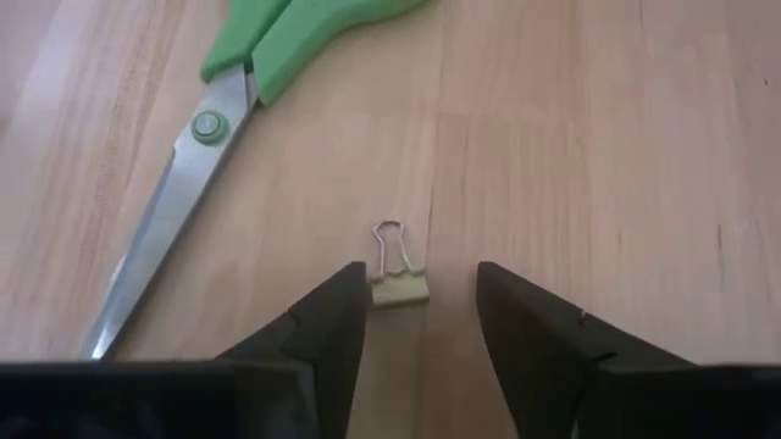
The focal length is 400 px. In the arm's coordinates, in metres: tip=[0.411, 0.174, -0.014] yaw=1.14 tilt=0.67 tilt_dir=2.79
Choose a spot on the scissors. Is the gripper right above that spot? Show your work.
Scissors: pixel (275, 32)
Spot straight below the gripper: (428, 285)
Error right in the image: about -0.042 m
Error up in the image: about 0.068 m
Image right, in the arm's axes = (cos(yaw), sin(yaw)) = (cos(1.14), sin(1.14)) = (0.418, 0.909)
Image up, in the arm's axes = (-sin(yaw), cos(yaw)) = (-0.909, 0.418)
Move = error right * image right + error up * image up = -0.042 * (0.418, 0.909) + 0.068 * (-0.909, 0.418) = (-0.079, -0.010) m
Target = tip + move = (0.411, 0.174) + (-0.079, -0.010) = (0.332, 0.164) m
Length of the move = sqrt((-0.079)^2 + (-0.010)^2) = 0.080 m
Lined up (within 0.02 m)? 0.080 >= 0.02, so no
